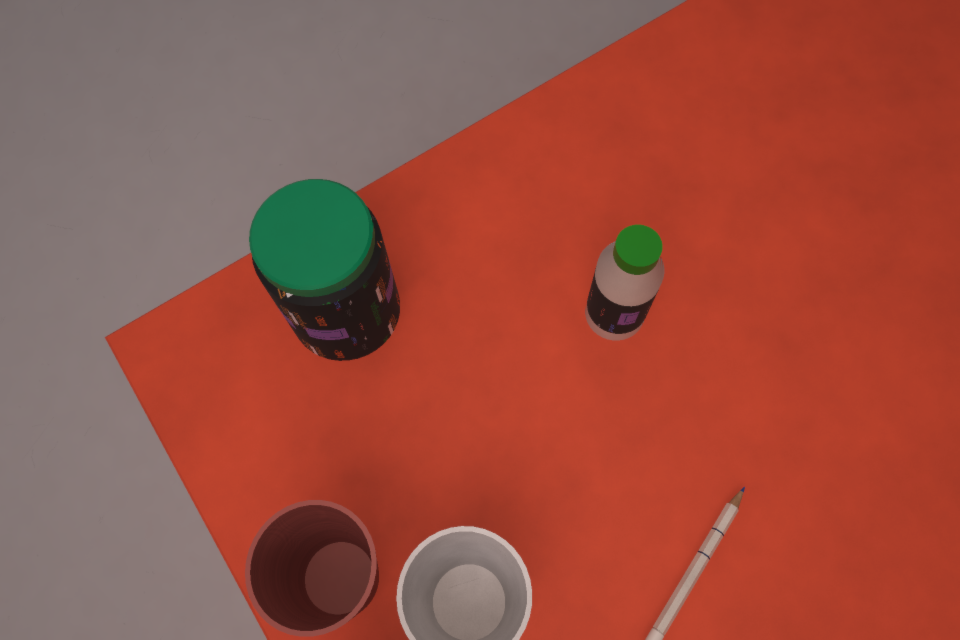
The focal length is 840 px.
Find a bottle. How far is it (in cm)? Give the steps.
Pixel: (625, 283)
Edges: (595, 272), (656, 292)
Apparent size = √((656 − 595)² + (292 − 272)²) = 64 px
True size ≈ 4.3 cm
Distance = focal length × true size / apparent size = 840 × 4.3 / 64 = 56.4 cm
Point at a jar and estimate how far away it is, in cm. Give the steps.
Pixel: (326, 268)
Edges: (275, 303), (381, 234)
Apparent size = √((381 − 275)² + (303 − 234)²) = 126 px
True size ≈ 8.1 cm
Distance = focal length × true size / apparent size = 840 × 8.1 / 126 = 54.0 cm
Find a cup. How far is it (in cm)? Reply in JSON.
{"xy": [311, 568], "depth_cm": 58.0}
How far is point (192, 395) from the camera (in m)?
0.631
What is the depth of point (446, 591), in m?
0.573
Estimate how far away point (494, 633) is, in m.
0.549
